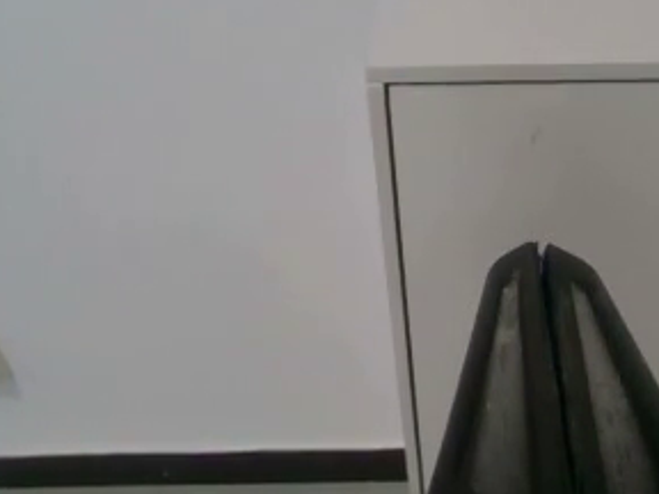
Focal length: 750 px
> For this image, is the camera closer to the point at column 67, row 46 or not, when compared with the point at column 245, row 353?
Yes
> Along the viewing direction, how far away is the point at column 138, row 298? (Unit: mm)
966 millimeters
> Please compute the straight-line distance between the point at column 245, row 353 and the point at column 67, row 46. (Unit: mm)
416 millimeters
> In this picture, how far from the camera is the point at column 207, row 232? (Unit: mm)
889 millimeters
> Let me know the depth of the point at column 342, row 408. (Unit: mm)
1052 millimeters
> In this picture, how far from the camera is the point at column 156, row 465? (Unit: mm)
1153 millimeters
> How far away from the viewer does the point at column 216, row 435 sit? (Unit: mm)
1113 millimeters
